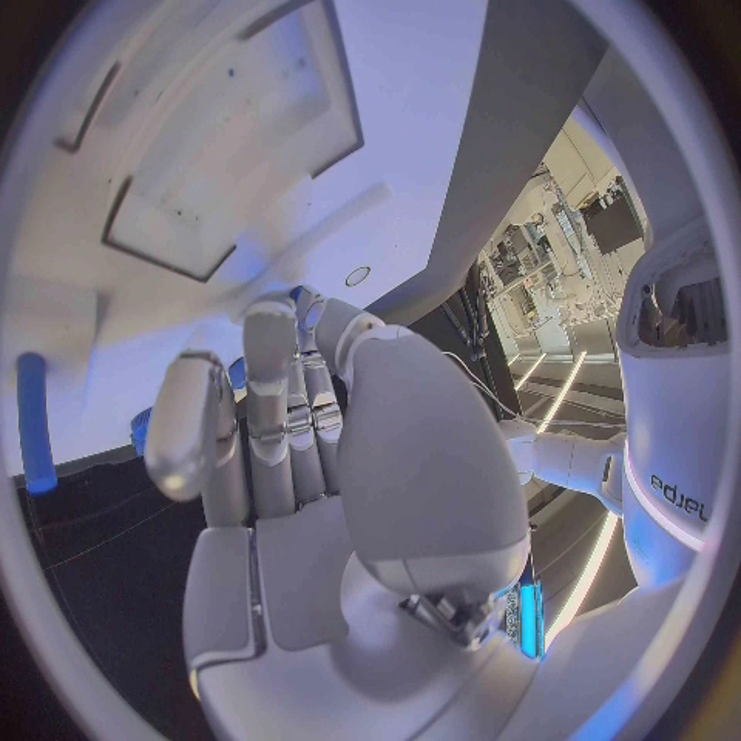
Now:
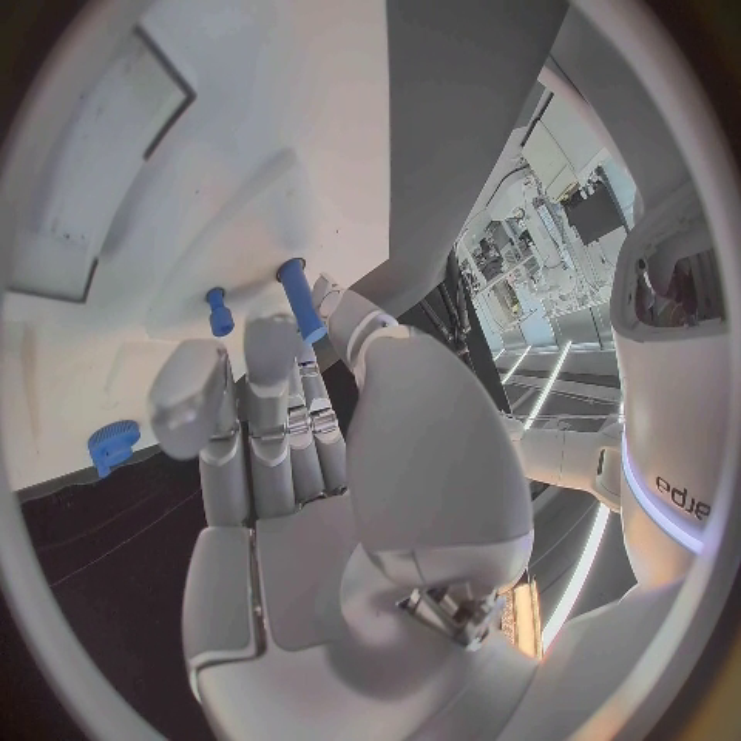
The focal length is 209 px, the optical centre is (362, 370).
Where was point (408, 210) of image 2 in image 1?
[449, 228]
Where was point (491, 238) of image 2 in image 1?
[509, 242]
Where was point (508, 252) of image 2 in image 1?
[526, 257]
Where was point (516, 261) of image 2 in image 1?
[533, 267]
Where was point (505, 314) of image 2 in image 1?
[521, 319]
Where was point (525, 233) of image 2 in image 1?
[544, 239]
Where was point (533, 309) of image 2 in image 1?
[549, 316]
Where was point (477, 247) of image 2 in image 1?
[495, 250]
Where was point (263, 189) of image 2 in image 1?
[354, 209]
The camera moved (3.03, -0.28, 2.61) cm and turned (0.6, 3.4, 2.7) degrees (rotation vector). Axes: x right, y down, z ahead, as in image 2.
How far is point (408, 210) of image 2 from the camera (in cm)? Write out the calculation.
Match in image 1: (449, 228)
Lens distortion: too large to triangulate
Depth ~ 16.2 cm
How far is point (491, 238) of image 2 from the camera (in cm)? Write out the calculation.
Match in image 1: (509, 242)
Lens distortion: too large to triangulate
Depth ~ 287.1 cm
